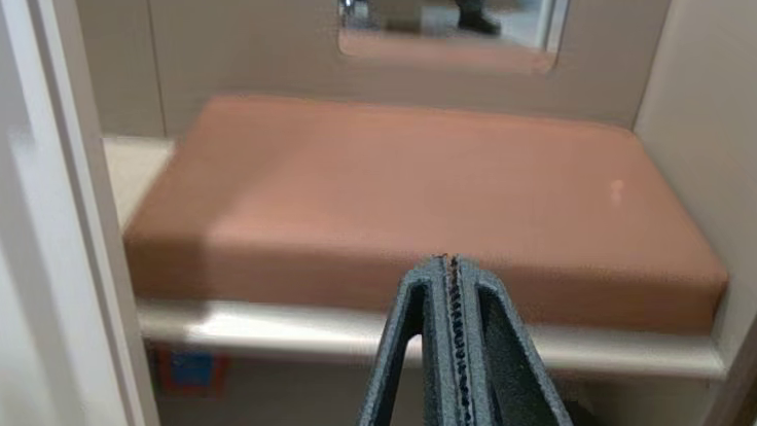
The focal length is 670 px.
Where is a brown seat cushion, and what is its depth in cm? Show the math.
Pixel: (310, 193)
Edge pixels: (148, 193), (698, 230)
Size in pixels = √((698 - 148)² + (230 - 193)²) = 551 px
Physical size ≈ 68.1 cm
Depth = focal length × physical size / size in pixels = 670 × 68.1 / 551 = 82.8 cm
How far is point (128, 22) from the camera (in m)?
1.026
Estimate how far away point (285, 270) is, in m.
0.755
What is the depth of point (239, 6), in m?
1.010
